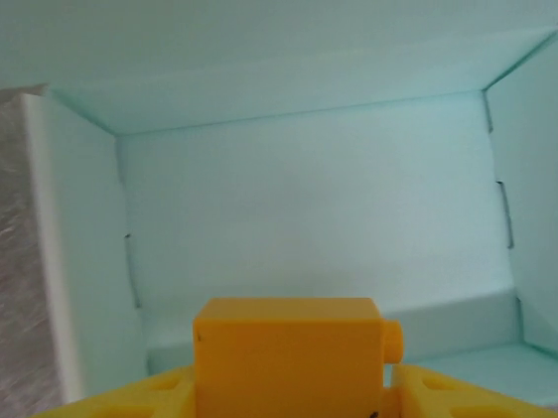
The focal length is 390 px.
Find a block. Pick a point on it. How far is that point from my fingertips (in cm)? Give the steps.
Where the fingertips would meet: at (299, 383), depth ≈ 9.4 cm
Block: at (290, 382), depth ≈ 7.8 cm
Forward = object depth − fingertip depth = 7.8 − 9.4 = -1.6 cm
Right of the fingertips ≈ -0.2 cm
Down from the fingertips ≈ -0.6 cm
Distance = √(forward² + right² + down²) = √((-1.6)² + (-0.2)² + (-0.6)²) = 1.7 cm
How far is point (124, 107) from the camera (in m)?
0.12
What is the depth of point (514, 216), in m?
0.15
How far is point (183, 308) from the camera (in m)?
0.14
